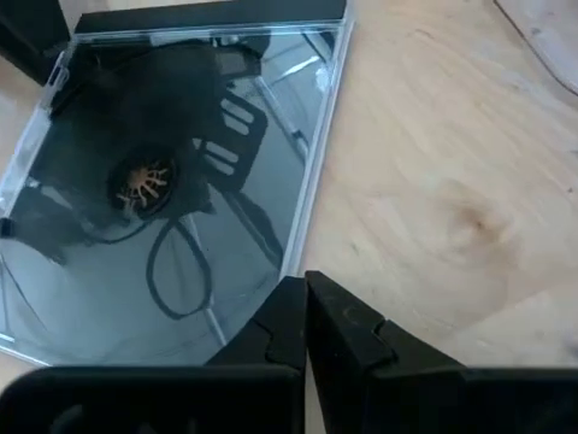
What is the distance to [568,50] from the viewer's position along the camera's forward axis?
113 mm

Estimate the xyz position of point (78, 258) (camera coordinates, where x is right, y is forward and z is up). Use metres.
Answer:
(-0.074, 0.134, -0.015)

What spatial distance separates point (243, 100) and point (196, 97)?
0.064ft

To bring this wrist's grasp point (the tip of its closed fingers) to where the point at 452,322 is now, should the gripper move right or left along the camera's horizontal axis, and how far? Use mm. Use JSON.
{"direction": "right", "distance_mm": 36}

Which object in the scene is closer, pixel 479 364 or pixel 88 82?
pixel 479 364

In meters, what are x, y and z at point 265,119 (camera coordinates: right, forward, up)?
(-0.008, 0.132, 0.032)

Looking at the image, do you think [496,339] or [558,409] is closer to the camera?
[558,409]

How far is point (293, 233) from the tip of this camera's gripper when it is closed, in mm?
16

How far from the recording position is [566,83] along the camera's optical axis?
110mm

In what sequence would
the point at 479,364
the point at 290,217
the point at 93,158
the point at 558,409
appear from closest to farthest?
the point at 558,409 < the point at 479,364 < the point at 290,217 < the point at 93,158

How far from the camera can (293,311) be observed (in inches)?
3.14

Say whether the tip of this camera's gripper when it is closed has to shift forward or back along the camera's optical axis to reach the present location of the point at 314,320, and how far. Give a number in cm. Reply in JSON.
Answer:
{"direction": "back", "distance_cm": 2.1}

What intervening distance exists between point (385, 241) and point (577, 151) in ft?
0.17

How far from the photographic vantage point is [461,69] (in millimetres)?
121

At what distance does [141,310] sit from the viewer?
0.12 meters

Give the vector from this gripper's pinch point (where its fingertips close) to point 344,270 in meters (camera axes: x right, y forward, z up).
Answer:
(0.011, 0.001, 0.004)

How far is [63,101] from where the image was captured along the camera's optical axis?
6.36 inches

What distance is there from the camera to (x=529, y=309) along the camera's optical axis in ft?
0.31

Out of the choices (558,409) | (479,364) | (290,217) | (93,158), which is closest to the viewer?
(558,409)

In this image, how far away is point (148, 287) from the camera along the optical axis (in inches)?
4.87

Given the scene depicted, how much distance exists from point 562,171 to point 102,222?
5.53 inches

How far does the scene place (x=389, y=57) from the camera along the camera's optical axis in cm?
12.9

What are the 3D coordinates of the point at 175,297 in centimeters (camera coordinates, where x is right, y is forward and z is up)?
(-3.5, 12.0, -2.5)

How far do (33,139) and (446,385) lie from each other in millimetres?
181

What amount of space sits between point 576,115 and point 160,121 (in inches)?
5.06
